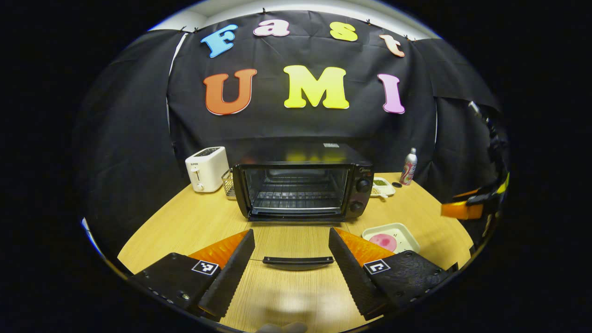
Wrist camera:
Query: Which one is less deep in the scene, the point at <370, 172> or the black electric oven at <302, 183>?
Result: point at <370, 172>
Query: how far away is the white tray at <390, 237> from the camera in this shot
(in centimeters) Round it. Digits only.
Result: 28
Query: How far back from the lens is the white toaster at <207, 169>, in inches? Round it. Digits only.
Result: 18
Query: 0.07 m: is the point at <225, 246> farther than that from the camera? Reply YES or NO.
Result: YES.
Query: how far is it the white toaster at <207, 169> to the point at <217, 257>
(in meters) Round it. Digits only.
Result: 0.46
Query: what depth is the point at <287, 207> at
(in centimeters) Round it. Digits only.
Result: 39
